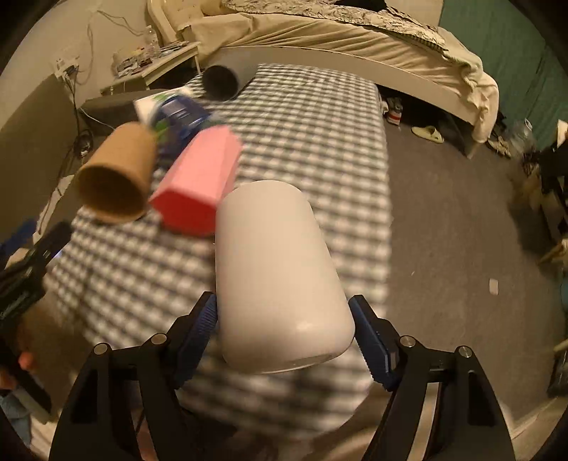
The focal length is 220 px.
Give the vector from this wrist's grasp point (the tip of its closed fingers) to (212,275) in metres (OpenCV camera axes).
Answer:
(-0.061, -0.005, 0.048)

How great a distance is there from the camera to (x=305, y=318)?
0.275 feet

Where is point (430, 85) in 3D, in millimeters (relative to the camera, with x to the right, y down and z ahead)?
(770, -799, 740)

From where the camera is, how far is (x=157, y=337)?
0.07 m

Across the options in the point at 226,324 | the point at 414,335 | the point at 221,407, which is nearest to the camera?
the point at 226,324

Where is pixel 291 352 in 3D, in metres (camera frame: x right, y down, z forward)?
(0.003, 0.045, 0.079)

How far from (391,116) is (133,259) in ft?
4.63

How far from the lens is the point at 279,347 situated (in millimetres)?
80

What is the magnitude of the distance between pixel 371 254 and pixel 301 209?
0.09m

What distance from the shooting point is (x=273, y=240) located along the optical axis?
0.11 m

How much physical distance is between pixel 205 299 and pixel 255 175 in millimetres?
157

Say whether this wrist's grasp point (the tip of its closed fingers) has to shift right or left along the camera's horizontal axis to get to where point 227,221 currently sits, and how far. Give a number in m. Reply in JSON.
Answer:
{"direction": "left", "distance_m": 0.034}

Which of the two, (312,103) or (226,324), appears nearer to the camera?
(226,324)

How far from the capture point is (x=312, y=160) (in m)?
0.23

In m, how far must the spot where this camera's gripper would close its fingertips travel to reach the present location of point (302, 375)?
0.07

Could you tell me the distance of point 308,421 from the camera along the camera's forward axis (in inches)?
4.81

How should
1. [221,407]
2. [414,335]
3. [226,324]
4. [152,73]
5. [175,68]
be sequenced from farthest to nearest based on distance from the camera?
1. [175,68]
2. [152,73]
3. [414,335]
4. [221,407]
5. [226,324]

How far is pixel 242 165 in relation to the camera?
0.757ft

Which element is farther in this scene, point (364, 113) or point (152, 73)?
point (152, 73)

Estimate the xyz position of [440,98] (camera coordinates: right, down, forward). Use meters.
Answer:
(0.850, -0.760, 0.770)

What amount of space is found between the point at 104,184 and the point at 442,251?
102.4cm

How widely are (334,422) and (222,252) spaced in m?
0.15

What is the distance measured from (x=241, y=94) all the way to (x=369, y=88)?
24.3 centimetres

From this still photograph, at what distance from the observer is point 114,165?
141 mm

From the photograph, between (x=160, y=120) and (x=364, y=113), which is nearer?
(x=160, y=120)

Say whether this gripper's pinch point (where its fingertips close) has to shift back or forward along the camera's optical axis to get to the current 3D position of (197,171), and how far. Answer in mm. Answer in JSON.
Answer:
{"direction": "forward", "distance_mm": 19}

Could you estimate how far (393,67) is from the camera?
74.6 cm
